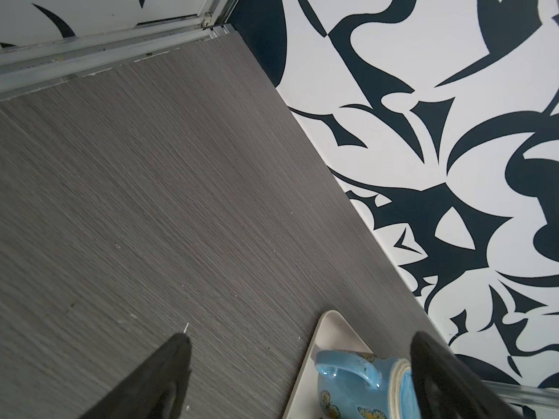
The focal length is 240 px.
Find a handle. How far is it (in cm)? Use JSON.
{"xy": [330, 361], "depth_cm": 30.5}
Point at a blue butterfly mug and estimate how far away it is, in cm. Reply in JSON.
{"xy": [367, 397], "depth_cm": 28.6}
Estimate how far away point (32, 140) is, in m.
0.206
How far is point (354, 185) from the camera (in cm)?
54.8
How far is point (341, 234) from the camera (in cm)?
48.0
